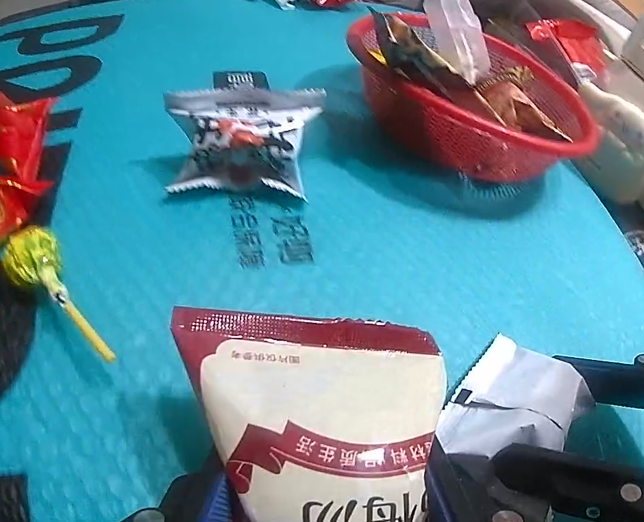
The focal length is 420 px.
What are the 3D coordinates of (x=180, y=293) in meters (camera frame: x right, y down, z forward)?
(-0.057, 0.012, 0.164)

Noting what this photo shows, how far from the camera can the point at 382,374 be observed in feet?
0.35

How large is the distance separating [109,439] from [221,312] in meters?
0.07

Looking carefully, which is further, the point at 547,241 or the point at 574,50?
the point at 574,50

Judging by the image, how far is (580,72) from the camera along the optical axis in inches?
14.09

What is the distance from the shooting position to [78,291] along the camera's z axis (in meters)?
0.15

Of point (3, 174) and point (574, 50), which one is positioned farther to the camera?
point (574, 50)

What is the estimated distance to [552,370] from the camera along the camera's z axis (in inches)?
5.66

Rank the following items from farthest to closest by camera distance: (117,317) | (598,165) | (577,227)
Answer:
(598,165), (577,227), (117,317)

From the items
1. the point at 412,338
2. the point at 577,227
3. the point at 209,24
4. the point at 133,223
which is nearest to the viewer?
the point at 412,338

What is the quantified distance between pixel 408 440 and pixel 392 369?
0.82 inches

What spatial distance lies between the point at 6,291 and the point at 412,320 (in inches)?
7.13

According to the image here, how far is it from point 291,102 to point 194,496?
0.18 metres

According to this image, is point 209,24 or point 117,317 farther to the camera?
point 209,24

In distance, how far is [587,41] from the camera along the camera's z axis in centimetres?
39.1

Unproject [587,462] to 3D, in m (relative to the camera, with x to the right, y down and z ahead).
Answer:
(0.081, 0.057, 0.097)

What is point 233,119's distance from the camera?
187 millimetres

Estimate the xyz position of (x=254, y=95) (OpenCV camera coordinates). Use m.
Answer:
(-0.033, -0.083, 0.195)

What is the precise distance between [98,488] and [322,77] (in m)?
0.30

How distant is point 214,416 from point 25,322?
4.26 inches

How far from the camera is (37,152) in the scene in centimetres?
18.8

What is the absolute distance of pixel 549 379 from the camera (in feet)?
0.46

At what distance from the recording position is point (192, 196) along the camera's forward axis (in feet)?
0.65
